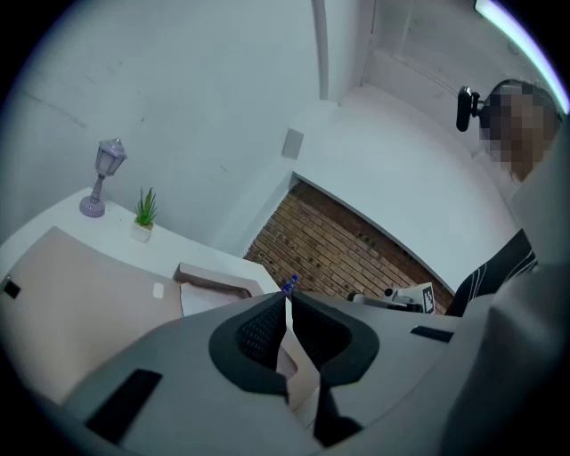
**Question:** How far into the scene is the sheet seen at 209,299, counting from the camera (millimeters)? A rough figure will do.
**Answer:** Its depth is about 270 millimeters.

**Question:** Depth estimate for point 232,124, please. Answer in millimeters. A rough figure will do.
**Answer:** 523 millimeters.

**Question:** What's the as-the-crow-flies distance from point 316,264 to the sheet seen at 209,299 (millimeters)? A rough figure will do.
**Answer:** About 874 millimeters, straight-line.

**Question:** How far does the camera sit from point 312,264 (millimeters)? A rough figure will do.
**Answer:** Somewhere near 1031 millimeters.

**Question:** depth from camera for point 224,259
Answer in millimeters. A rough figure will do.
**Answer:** It's roughly 496 millimeters from the lens.

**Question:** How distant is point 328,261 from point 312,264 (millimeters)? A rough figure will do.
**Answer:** About 129 millimeters, straight-line.

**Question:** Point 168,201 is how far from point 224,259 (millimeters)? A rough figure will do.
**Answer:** About 381 millimeters apart.

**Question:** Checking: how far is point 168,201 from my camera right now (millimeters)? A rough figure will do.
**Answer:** I'd estimate 494 millimeters.

